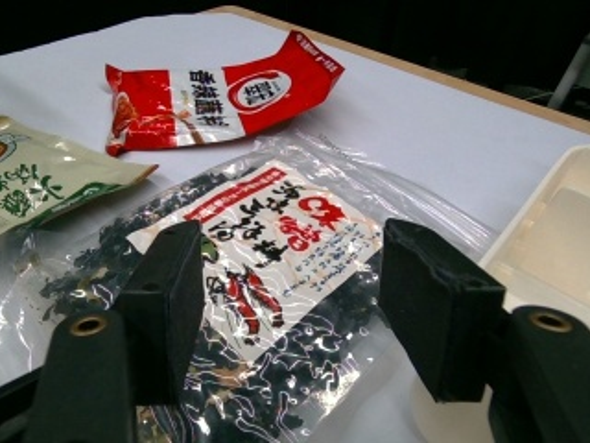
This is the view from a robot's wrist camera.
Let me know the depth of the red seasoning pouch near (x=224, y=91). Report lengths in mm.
397 millimeters.

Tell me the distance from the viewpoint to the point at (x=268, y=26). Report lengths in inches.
22.1 inches.

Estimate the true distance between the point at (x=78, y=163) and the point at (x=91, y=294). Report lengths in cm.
15.9 centimeters.

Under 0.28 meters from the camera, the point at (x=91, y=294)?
Yes.

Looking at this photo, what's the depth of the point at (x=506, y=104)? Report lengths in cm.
45.1 centimeters.

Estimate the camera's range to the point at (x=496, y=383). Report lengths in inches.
2.8 inches.

